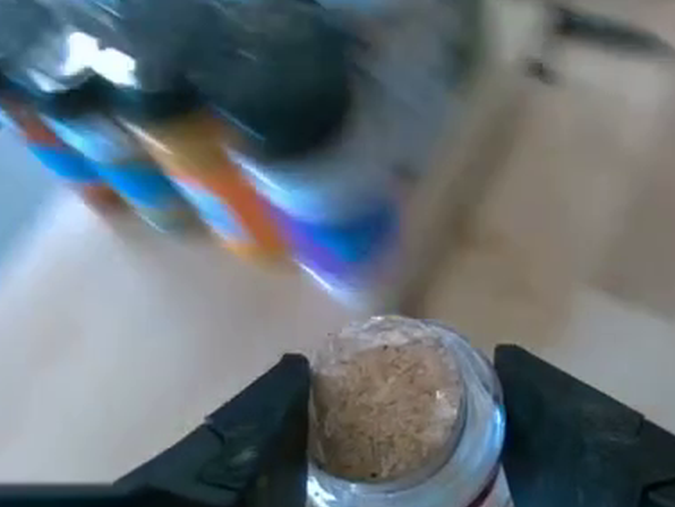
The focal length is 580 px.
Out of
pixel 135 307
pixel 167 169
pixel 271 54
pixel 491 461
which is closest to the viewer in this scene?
pixel 491 461

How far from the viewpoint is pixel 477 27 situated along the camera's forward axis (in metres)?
0.264

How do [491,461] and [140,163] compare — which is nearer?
[491,461]

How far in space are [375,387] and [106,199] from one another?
9.27 inches

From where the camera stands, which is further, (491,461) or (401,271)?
(401,271)

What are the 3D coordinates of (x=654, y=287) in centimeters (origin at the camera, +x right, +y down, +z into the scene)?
(14.3, 1.5, 25.8)

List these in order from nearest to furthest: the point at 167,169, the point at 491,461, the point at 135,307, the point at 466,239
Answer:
1. the point at 491,461
2. the point at 167,169
3. the point at 135,307
4. the point at 466,239

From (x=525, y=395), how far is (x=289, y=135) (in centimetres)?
10.0

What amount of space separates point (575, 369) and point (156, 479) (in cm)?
22.8

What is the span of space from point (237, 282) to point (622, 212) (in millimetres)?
187

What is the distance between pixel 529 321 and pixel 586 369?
0.032 m

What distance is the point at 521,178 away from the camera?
0.303m

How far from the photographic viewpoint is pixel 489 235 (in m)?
0.291

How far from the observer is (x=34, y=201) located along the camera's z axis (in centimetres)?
157.1

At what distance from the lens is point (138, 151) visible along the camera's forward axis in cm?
22.7

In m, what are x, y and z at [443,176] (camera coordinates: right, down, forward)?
(0.048, -0.035, 0.263)

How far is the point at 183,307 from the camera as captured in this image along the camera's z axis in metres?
0.261

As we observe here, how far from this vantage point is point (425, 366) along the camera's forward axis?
101 millimetres

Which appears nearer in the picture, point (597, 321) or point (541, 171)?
point (597, 321)

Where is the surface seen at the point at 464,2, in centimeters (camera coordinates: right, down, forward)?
(5.3, -10.4, 24.2)

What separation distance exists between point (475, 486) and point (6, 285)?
273mm

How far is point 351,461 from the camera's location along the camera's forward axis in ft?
0.317

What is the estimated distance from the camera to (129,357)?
25.4cm
